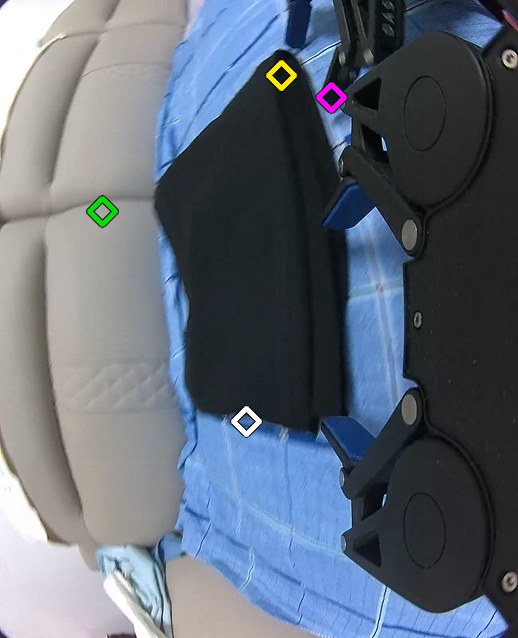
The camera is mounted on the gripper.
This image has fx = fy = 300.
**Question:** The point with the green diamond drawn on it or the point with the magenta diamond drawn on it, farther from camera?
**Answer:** the point with the green diamond drawn on it

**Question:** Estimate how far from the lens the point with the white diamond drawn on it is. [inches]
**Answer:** ~12.5 inches

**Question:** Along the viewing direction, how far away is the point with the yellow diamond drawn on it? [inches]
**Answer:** ~7.0 inches

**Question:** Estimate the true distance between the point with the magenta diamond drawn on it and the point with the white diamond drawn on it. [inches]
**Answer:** ~12.2 inches

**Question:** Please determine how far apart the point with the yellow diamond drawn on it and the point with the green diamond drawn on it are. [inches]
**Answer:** ~17.5 inches

